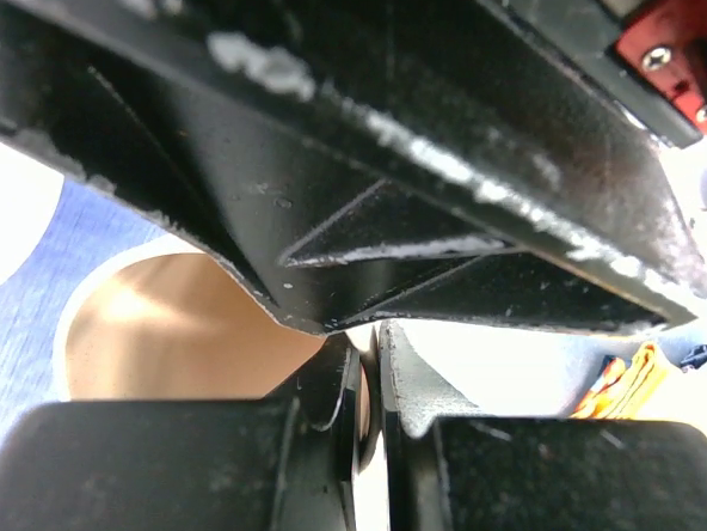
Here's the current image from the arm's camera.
### Has the spot seen at (26, 284) got more than 100mm of space between it and the camera? Reply YES or NO.
YES.

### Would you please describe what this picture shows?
A scuffed black gripper is closed at the rim of a round, tan-lined container, with a blue textured surface on the left and some orange and yellow material on the right.

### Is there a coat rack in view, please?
No, there isn't one.

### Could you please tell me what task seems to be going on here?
Gripping a round container by its rim

